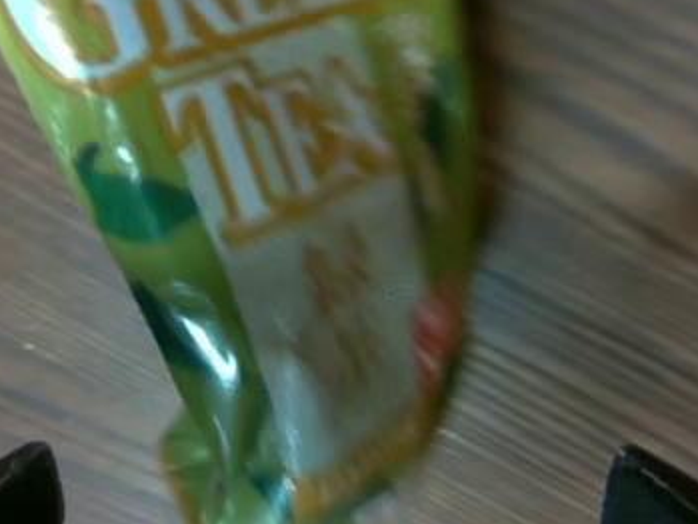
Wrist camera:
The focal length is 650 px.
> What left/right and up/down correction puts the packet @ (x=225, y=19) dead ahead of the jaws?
0.013 m left and 0.063 m up, then it's aligned.
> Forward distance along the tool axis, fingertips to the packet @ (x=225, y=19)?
Roughly 0.012 m.
